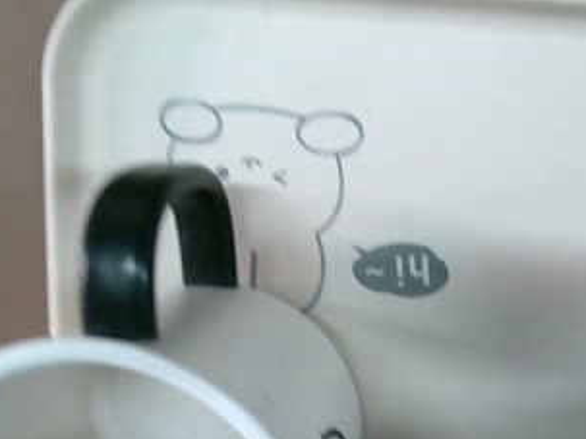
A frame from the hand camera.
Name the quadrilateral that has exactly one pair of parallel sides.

a trapezoid (or trapezium)

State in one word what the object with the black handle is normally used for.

drinking

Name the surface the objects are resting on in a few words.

a pale tray with a cartoon drawing

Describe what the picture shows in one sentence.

A white cup with a black handle sits on an off-white tray printed with a simple cartoon animal and a small grey speech bubble.

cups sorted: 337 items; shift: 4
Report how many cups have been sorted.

337 cups have been sorted.

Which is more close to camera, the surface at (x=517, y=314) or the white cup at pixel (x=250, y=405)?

The white cup at pixel (x=250, y=405) is nearer.

